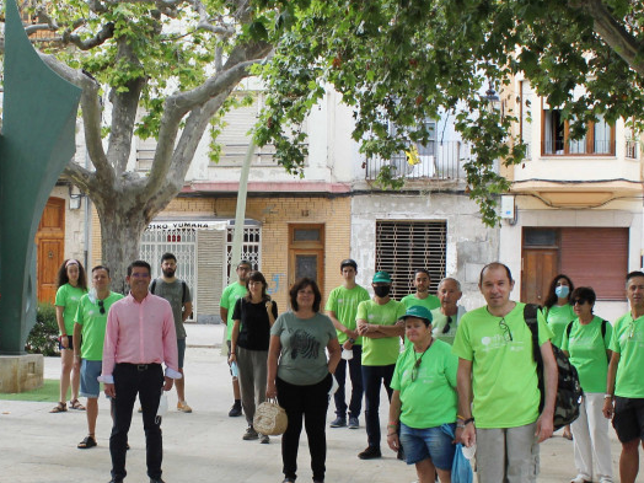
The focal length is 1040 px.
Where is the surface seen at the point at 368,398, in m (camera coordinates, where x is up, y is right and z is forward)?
(-1.41, 0.41, 9.42)

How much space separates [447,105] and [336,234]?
572 inches

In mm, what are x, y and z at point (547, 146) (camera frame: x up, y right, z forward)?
(2274, 5388, 25911)

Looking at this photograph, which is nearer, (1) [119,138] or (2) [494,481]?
(2) [494,481]

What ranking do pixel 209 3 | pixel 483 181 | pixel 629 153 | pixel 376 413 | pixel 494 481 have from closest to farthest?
pixel 494 481 < pixel 376 413 < pixel 483 181 < pixel 209 3 < pixel 629 153

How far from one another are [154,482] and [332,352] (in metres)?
1.61

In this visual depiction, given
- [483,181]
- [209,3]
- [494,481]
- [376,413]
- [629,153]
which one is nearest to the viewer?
[494,481]

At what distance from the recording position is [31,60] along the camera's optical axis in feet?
40.1

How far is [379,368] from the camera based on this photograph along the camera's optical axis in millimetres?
9546

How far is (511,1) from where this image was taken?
10510 millimetres

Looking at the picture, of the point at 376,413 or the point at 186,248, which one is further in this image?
the point at 186,248

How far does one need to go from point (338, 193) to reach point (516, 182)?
14.4 feet

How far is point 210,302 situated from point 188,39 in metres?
7.68

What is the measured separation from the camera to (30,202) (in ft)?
39.9

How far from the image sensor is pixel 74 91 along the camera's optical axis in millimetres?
12046

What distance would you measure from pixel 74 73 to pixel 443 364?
962 cm

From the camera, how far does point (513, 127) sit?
25974mm

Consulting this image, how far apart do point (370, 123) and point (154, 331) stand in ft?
19.1

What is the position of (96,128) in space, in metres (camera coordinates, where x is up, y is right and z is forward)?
(1.67, -3.32, 15.17)

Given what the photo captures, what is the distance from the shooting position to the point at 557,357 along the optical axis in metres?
5.71

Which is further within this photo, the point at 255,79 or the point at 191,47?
the point at 255,79

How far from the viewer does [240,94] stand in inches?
896

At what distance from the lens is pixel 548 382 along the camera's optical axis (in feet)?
17.9
